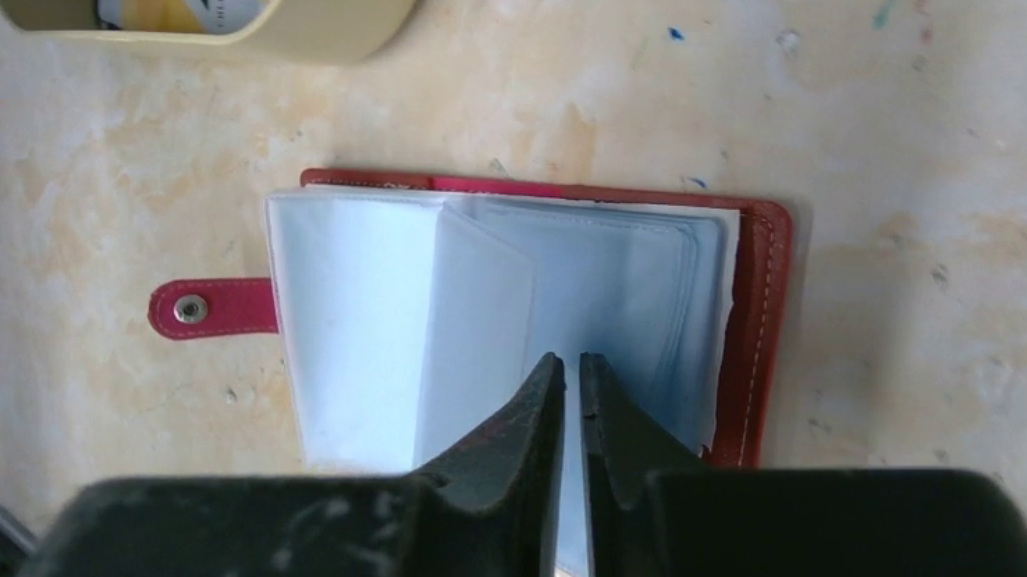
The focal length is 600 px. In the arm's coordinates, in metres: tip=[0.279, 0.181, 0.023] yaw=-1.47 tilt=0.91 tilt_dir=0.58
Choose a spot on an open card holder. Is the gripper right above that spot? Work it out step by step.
Open card holder: pixel (487, 291)
Spot straight below the gripper: (598, 354)
Gap right in the picture ≈ -0.029 m
Gap up in the picture ≈ 0.016 m
Picture right, in the arm's axes = (cos(yaw), sin(yaw)) = (cos(-1.47), sin(-1.47)) = (0.101, -0.995)
Picture up, in the arm's axes = (-sin(yaw), cos(yaw)) = (0.995, 0.101)
Move = gap right × picture right + gap up × picture up = -0.029 × (0.101, -0.995) + 0.016 × (0.995, 0.101) = (0.013, 0.030) m
Goal = tip + move = (0.279, 0.181) + (0.013, 0.030) = (0.292, 0.211) m
Length of the move = √(0.013² + 0.030²) = 0.033 m
Lined up (within 0.02 m)? 0.033 ≥ 0.02, so no
